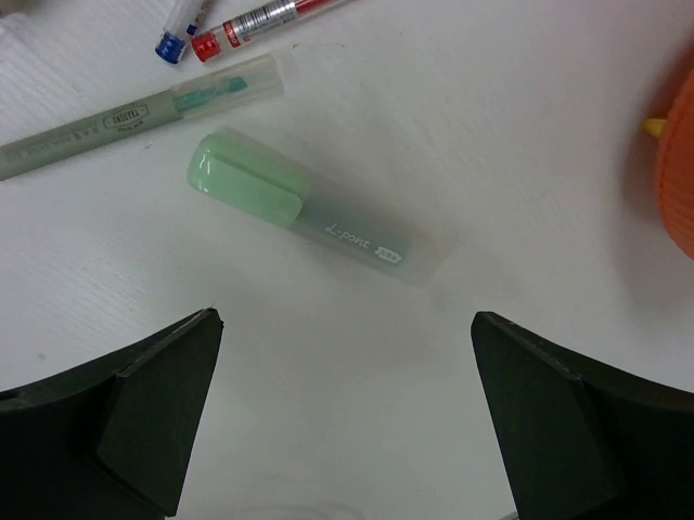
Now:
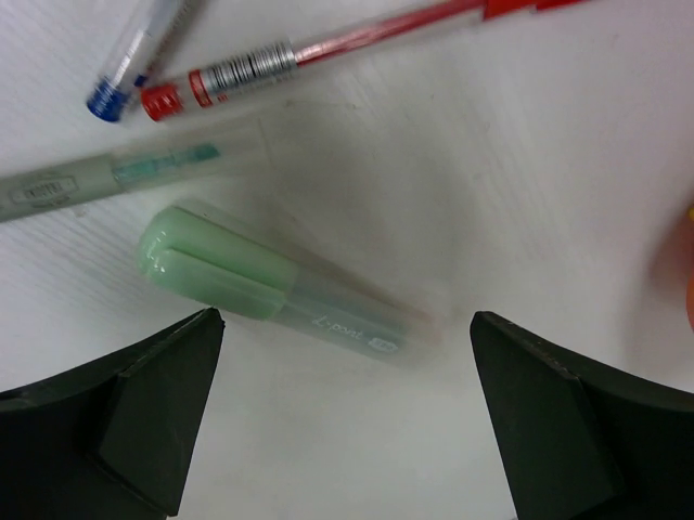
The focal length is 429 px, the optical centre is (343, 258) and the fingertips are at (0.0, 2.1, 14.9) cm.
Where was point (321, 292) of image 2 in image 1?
[331, 204]
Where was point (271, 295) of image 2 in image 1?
[289, 200]
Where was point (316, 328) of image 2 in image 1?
[329, 237]
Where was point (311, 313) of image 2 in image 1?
[324, 221]
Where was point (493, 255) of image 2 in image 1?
[475, 173]
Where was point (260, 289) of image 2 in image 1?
[280, 193]
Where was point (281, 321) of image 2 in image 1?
[300, 230]
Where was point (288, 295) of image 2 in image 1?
[304, 203]
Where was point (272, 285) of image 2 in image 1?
[290, 191]
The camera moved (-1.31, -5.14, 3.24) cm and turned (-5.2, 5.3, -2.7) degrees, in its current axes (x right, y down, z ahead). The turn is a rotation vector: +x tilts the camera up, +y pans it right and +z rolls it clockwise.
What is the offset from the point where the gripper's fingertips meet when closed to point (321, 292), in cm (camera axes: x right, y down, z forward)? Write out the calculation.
Same point in image 1: (331, 204)
Lens distortion: small
Corrected for the turn = (331, 204) rotated by (5.2, -5.3, 2.7) degrees = (294, 162)
Disparity in y = 162 - 292 = -130 px
Pixels from centre = 162 - 258 = -96 px
Depth = (focal length × move down - pixels from centre × move ahead) / disparity = (429 × (-5.14) - (-96) × 3.24) / (-130) = (-2205.06 - (-311.04)) / (-130) = -1894.02 / (-130) = 14.6 cm
Right of the camera = (x - centre x) × depth / focal length = (321 - 343) × 14.6 / 429 = -0.7 cm
Down from the camera = (y - centre y) × depth / focal length = (292 - 258) × 14.6 / 429 = 1.2 cm
Offset = (right, down, depth) - fingertips = (-0.7, 1.2, 14.6) - (0.0, 2.1, 14.9) = (-0.7, -0.9, -0.3) cm
Would closing now pinch that exact spot? yes
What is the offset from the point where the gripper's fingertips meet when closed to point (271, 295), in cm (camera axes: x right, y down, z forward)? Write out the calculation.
Same point in image 1: (289, 200)
Lens distortion: small
Corrected for the turn = (289, 200) rotated by (5.2, -5.3, 2.7) degrees = (251, 155)
Disparity in y = 155 - 295 = -140 px
Pixels from centre = 155 - 258 = -103 px
Depth = (focal length × move down - pixels from centre × move ahead) / disparity = (429 × (-5.14) - (-103) × 3.24) / (-140) = (-2205.06 - (-333.72)) / (-140) = -1871.34 / (-140) = 13.4 cm
Right of the camera = (x - centre x) × depth / focal length = (271 - 343) × 13.4 / 429 = -2.2 cm
Down from the camera = (y - centre y) × depth / focal length = (295 - 258) × 13.4 / 429 = 1.2 cm
Offset = (right, down, depth) - fingertips = (-2.2, 1.2, 13.4) - (0.0, 2.1, 14.9) = (-2.2, -0.9, -1.5) cm
Would closing now pinch that exact spot? maybe
